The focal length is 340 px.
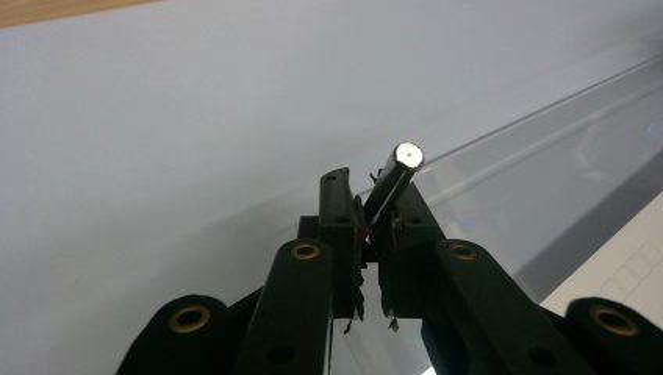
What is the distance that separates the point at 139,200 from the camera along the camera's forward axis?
0.14 meters

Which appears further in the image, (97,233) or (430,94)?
(430,94)

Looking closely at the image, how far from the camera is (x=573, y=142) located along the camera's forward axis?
0.20 m

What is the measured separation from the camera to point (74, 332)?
119 mm

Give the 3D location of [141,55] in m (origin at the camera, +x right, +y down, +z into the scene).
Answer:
(-0.103, -0.072, 0.182)

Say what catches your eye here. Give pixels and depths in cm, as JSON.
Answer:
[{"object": "metal corner pin", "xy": [399, 167], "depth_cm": 7.7}]

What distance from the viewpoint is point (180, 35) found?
0.634 ft

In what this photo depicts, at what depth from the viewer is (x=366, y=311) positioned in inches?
4.91

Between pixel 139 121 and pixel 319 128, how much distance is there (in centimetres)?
8.8

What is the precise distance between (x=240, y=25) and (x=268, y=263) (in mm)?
147

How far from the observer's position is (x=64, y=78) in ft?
0.55

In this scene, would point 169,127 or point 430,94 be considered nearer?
point 169,127

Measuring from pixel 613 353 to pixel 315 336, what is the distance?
0.04 m

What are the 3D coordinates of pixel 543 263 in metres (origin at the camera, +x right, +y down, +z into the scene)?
(0.101, 0.036, 0.161)

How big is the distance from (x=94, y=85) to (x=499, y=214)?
8.40 inches

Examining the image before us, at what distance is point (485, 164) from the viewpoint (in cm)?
18.3

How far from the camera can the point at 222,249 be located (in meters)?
0.14
